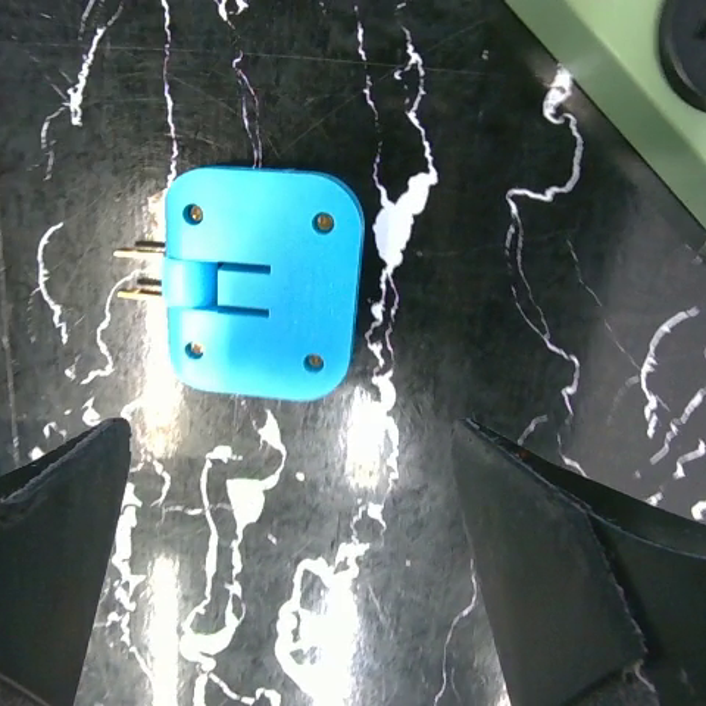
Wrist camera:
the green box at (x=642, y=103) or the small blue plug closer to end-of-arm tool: the small blue plug
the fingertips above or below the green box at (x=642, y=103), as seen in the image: below
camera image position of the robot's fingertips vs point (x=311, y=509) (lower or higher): higher
